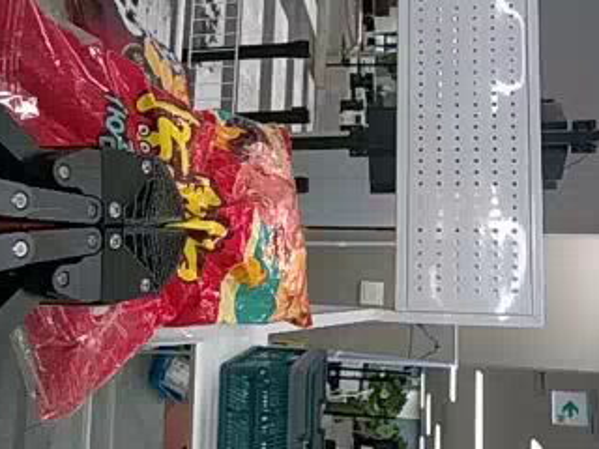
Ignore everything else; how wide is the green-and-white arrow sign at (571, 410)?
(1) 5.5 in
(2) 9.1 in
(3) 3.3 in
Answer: 2
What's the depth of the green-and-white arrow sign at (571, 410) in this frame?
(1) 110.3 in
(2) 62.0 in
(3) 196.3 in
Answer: 1
